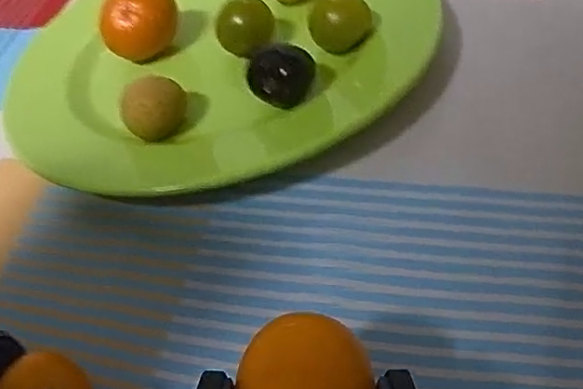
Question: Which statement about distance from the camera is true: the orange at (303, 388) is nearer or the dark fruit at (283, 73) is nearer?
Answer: the orange is nearer

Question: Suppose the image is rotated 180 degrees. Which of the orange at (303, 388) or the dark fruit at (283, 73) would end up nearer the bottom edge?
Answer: the dark fruit

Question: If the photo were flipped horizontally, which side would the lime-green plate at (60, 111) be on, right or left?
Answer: right

